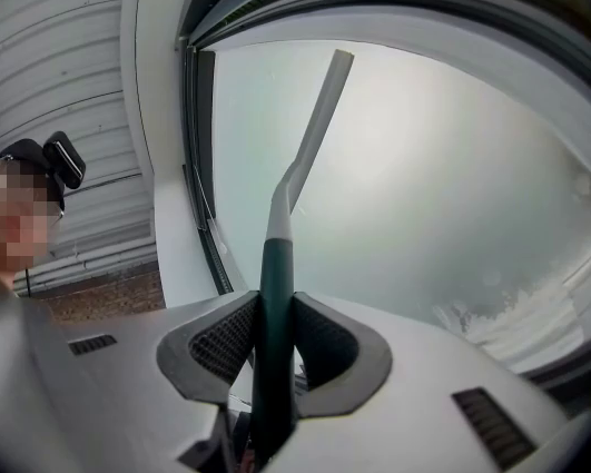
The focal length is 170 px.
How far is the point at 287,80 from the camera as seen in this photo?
0.173m

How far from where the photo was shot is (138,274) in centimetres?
150.8

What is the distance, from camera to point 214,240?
785 millimetres

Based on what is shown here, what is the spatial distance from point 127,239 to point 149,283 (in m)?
0.674

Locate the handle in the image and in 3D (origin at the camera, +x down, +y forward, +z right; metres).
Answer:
[278, 279], at (0.028, 0.106, -0.010)

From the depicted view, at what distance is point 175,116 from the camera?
0.833 m

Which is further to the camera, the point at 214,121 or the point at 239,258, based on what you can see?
the point at 239,258

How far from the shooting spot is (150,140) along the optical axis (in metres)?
0.852

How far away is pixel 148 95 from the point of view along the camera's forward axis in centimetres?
61.3

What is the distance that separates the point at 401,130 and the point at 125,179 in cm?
204.3

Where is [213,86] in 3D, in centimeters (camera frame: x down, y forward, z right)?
(-49.5, 38.5, -26.8)

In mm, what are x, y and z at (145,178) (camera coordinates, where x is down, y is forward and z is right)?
(-481, 1101, -1338)

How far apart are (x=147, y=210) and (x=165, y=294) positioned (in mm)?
1498

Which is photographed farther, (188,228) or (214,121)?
(188,228)

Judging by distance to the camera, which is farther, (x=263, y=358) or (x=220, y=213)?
(x=220, y=213)

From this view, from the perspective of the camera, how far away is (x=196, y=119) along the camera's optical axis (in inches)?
16.87

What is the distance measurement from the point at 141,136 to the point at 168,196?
22.60 inches

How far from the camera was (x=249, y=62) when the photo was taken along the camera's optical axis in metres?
0.214
